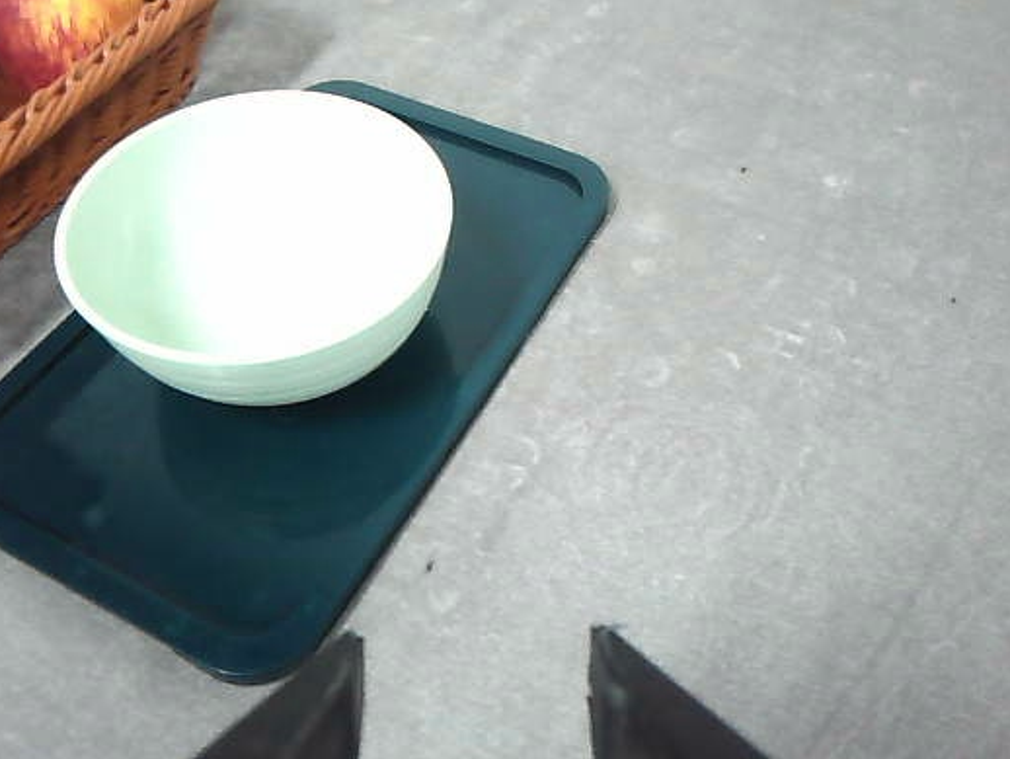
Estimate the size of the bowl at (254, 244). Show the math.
Physical size ≈ 12.8 cm
Edges: (55, 247), (445, 247)
Apparent size = 445 − 55 = 390 px
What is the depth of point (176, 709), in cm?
27.1
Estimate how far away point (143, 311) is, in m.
0.32
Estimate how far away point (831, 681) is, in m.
0.27
